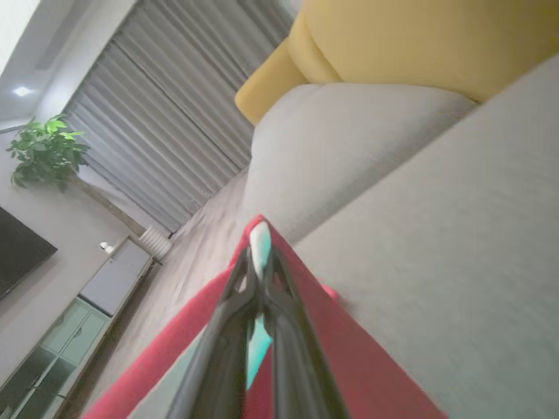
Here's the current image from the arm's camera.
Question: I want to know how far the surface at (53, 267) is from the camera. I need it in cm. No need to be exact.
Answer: The surface at (53, 267) sits about 236 cm away.

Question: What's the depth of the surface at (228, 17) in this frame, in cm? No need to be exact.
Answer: 316 cm or so.

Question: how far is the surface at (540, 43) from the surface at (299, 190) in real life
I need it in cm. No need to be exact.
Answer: It's about 41 cm.

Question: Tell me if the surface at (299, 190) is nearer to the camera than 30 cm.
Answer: no

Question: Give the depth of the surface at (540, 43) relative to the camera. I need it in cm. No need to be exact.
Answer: Roughly 41 cm from the viewpoint.

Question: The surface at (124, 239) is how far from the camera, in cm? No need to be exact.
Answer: 293 cm from the camera.

